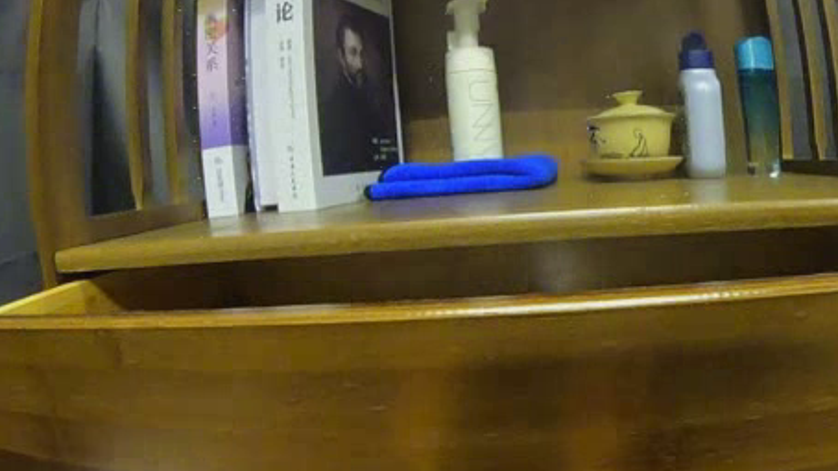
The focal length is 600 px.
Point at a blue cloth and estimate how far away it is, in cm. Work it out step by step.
Pixel: (530, 170)
Edge pixels: (369, 184), (556, 169)
Span in pixels = √((556 - 369)² + (184 - 169)²) = 188 px
Physical span ≈ 14.3 cm
Distance from the camera = focal length × physical span / span in pixels = 600 × 14.3 / 188 = 45.6 cm
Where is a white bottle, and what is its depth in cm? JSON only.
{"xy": [473, 93], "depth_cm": 47.0}
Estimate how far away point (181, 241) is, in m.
0.276
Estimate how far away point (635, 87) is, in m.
0.550
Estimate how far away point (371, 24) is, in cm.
47.3
